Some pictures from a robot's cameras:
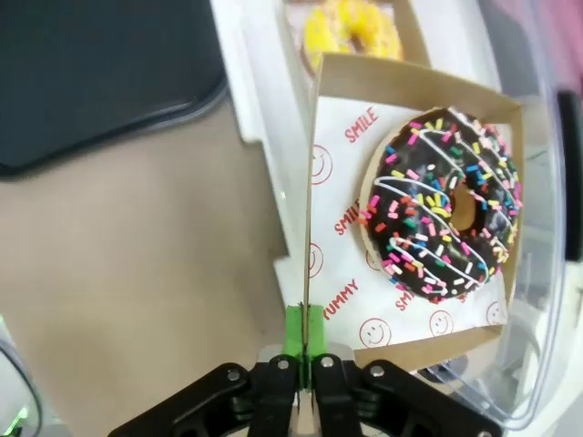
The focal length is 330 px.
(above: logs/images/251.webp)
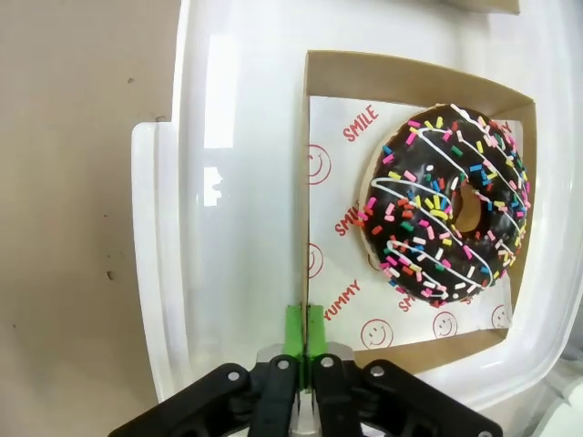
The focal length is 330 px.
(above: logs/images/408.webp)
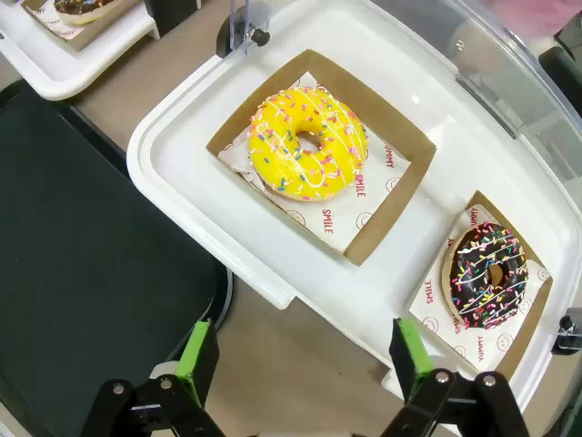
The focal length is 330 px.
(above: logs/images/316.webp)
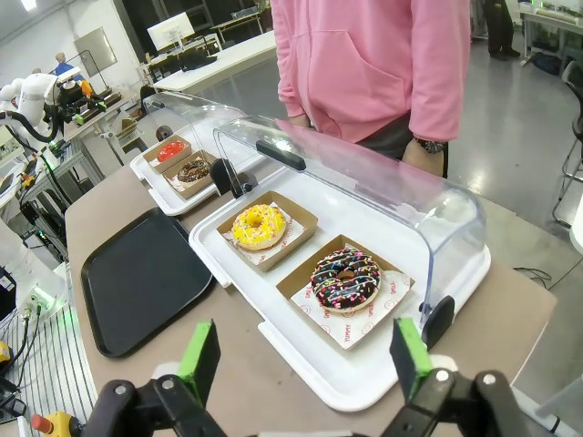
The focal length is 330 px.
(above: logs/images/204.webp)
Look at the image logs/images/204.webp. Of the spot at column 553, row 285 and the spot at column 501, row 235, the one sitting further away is the spot at column 501, row 235.
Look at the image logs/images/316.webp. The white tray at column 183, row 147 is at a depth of 24.0cm.
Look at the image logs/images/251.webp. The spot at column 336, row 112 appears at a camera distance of 15.5cm.
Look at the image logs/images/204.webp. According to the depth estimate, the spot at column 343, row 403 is 32.6cm from the camera.
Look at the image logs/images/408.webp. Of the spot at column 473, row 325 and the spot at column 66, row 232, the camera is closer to the spot at column 66, row 232.
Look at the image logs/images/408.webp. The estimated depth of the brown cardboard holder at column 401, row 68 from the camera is 12.0cm.
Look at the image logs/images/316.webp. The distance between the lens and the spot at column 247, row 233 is 23.2cm.
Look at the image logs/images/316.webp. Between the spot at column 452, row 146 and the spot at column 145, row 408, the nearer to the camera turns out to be the spot at column 145, row 408.
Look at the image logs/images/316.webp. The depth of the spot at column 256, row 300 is 24.0cm.
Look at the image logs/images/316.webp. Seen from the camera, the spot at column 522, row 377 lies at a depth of 20.4cm.
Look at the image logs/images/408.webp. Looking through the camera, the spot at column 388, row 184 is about 12.7cm away.
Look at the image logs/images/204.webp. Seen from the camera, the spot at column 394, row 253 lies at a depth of 45.3cm.
